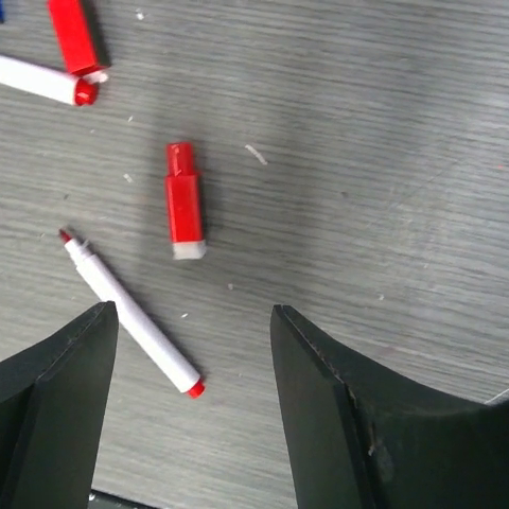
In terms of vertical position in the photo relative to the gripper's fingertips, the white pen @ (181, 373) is further down.
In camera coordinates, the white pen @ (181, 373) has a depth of 187 millimeters.
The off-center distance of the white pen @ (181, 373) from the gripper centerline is 4 millimeters to the left.
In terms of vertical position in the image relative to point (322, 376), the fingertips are further up.
